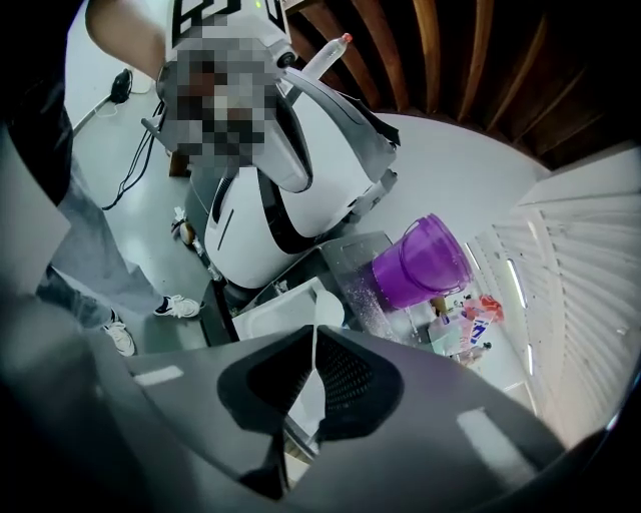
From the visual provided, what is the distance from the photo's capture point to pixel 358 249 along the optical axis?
314 millimetres

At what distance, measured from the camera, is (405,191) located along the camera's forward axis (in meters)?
1.239

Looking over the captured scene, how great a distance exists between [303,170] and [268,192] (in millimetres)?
343

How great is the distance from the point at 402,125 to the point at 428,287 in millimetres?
1654

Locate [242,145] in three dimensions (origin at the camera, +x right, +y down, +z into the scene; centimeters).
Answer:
(-5.2, -7.3, 8.6)

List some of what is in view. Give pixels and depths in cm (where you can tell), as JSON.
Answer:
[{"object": "white scoop", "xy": [328, 308], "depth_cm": 13.3}, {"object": "drawer", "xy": [280, 311]}]

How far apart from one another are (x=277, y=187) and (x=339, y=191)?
17.6 cm

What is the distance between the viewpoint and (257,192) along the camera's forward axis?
0.415 meters

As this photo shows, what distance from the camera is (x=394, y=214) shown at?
4.382 feet

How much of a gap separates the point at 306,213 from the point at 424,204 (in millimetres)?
1265

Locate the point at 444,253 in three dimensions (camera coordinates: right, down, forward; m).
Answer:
(0.207, 0.003, 0.207)

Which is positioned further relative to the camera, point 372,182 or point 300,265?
point 372,182

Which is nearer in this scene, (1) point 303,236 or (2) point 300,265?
(2) point 300,265

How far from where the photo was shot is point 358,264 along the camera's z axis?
277 mm

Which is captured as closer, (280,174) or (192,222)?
(280,174)

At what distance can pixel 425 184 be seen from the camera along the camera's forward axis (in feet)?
3.709

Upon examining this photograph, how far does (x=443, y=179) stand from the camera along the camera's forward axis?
103.4 cm

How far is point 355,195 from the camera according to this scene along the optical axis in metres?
0.481
